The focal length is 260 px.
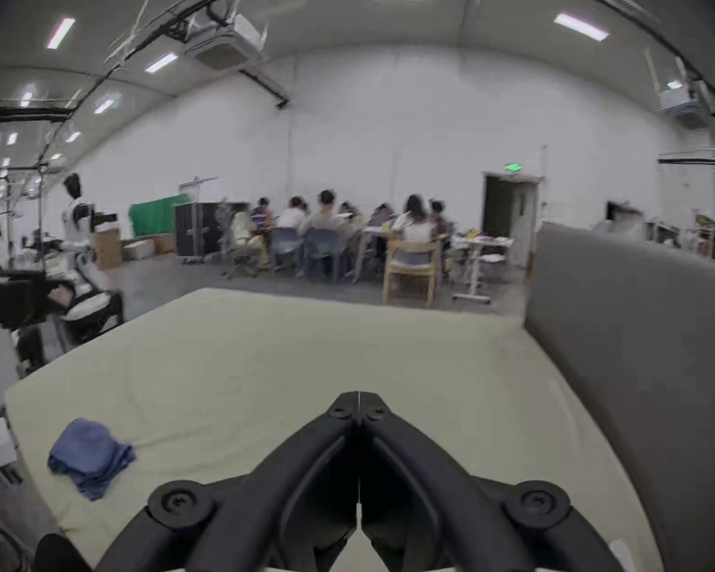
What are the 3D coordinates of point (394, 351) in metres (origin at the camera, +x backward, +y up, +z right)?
(-0.940, -0.241, 0.138)

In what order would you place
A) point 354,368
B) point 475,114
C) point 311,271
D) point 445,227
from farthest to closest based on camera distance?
point 475,114, point 311,271, point 445,227, point 354,368

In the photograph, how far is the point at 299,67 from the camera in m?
5.209

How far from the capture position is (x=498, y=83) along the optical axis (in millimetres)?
4422

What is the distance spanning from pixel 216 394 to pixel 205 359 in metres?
0.217

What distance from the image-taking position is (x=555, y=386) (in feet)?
2.169

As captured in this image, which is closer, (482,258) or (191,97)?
(482,258)

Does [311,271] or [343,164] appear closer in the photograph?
[311,271]

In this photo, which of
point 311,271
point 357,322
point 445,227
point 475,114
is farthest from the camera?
point 475,114

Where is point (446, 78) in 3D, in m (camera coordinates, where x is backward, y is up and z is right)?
(-4.676, 4.944, 2.104)

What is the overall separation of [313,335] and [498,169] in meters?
6.022

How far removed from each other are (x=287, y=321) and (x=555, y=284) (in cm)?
119.6

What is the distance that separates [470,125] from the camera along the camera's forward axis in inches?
193.78

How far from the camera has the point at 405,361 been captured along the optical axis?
872 mm

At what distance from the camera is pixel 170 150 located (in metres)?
6.486

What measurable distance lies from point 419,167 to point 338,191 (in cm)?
197.3

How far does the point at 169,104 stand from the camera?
19.813 feet

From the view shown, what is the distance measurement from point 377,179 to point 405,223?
3326mm

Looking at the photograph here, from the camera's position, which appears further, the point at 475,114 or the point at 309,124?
the point at 309,124

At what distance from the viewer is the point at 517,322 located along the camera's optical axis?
1.188 meters

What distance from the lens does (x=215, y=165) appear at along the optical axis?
6347 mm

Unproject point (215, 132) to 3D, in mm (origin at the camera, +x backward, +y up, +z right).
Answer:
(-6083, 4502, -4173)

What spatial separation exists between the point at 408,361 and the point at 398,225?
2.275m
